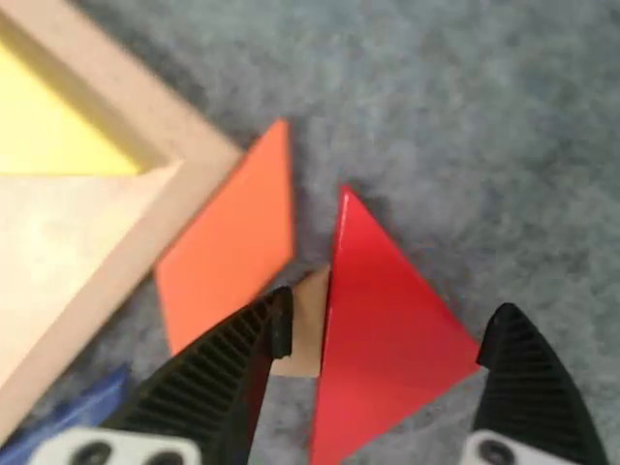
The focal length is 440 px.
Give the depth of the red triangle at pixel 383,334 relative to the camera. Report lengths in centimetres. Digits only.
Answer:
12.4
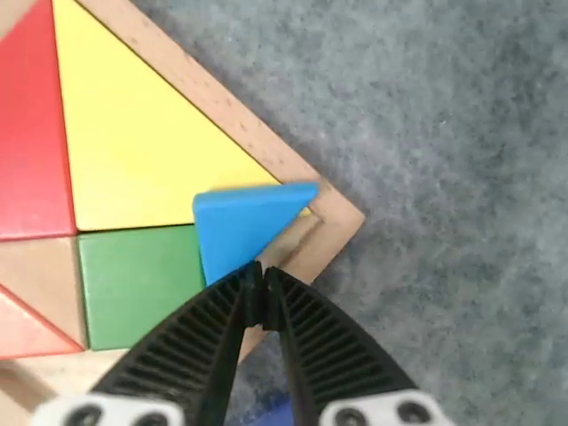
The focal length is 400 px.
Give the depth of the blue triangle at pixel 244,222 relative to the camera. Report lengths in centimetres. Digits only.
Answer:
11.2
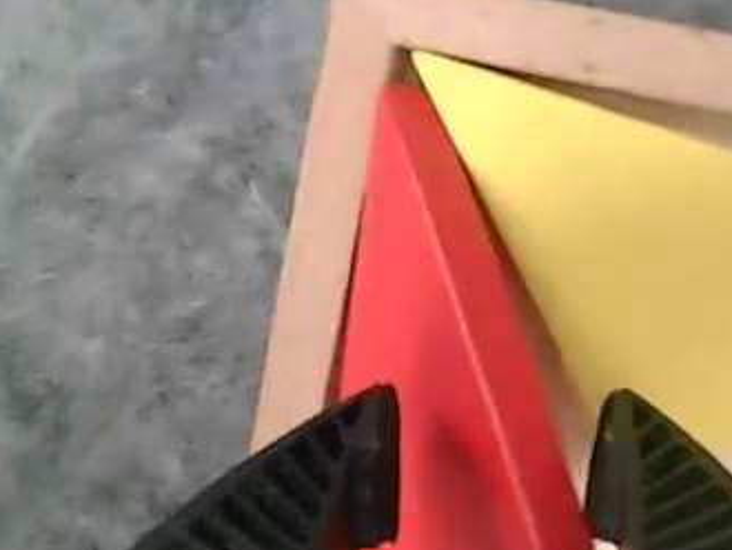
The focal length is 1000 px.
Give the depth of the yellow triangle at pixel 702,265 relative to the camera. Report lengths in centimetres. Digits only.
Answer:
13.4
